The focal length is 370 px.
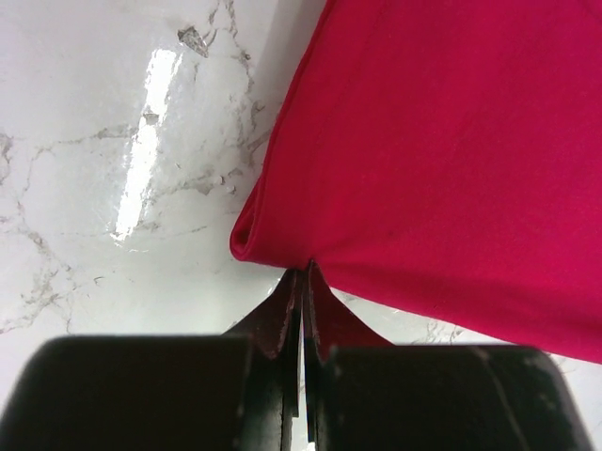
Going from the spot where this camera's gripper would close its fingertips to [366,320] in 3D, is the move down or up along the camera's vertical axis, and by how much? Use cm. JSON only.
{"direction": "down", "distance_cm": 2.5}

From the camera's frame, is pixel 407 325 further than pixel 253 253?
Yes

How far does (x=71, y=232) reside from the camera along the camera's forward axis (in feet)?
0.43

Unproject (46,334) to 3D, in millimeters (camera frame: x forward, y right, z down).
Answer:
(145, -104, 43)

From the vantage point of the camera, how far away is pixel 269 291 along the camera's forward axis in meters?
0.15

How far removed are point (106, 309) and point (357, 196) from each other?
109mm

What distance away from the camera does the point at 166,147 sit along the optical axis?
0.409 feet

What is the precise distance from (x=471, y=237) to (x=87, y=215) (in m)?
0.15

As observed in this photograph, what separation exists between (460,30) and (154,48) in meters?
0.10

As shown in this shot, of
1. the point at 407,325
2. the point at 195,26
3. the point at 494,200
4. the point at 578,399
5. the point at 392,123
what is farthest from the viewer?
the point at 578,399

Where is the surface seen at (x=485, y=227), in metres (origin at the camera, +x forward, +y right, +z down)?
(0.159, 0.078, 0.000)

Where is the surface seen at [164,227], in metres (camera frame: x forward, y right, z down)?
(0.136, -0.053, 0.000)

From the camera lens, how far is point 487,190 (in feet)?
0.50

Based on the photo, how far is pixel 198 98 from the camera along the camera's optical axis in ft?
0.39

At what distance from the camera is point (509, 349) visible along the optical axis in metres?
0.03

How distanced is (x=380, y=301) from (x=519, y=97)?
0.10 meters

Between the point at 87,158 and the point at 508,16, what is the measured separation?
0.489 ft

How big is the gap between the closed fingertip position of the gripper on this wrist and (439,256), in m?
0.06

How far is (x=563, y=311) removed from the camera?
0.614 ft

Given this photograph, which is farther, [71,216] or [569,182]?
[569,182]

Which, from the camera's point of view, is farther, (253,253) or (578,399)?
(578,399)

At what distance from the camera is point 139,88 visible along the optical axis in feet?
0.38

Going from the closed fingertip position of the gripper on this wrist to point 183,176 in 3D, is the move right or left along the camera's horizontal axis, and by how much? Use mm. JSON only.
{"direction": "left", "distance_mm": 41}

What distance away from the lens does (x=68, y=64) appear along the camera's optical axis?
110 millimetres

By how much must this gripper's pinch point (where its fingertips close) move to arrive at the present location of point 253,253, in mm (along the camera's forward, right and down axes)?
(-7, -19, -8)

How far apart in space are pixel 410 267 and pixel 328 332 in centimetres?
8.9

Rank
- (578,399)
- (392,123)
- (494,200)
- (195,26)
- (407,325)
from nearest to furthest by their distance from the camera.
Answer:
1. (195,26)
2. (392,123)
3. (494,200)
4. (407,325)
5. (578,399)
